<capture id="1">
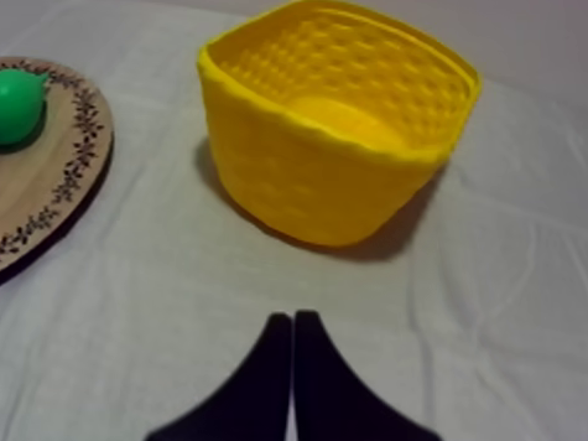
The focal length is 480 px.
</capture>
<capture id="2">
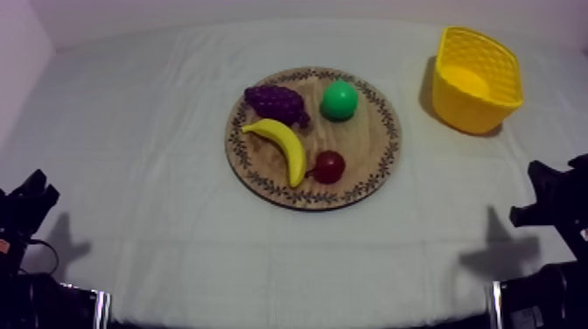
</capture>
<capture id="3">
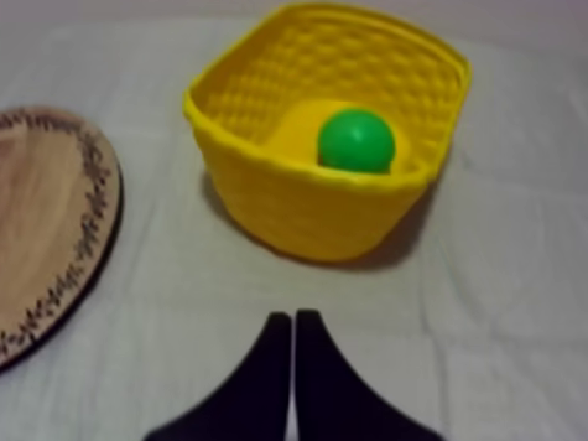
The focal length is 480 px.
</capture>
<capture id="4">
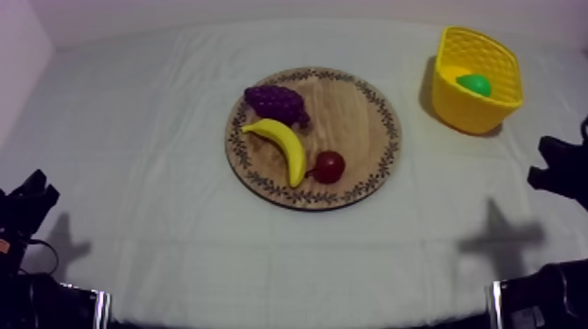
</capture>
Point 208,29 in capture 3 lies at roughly 57.2cm from the camera.
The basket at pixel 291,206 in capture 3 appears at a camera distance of 31.1cm.
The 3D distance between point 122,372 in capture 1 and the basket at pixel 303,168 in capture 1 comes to 16.1cm.
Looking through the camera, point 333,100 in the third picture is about 47.4cm away.
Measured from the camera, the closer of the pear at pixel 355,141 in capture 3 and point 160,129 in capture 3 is the pear at pixel 355,141 in capture 3.
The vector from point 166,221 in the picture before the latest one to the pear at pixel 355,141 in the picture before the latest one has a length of 16.5cm.
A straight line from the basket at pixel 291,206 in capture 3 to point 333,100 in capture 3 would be 20.2cm long.
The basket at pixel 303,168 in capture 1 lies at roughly 29.0cm from the camera.
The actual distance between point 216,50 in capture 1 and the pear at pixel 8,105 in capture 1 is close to 17.3cm.
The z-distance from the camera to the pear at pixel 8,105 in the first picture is 32.3cm.
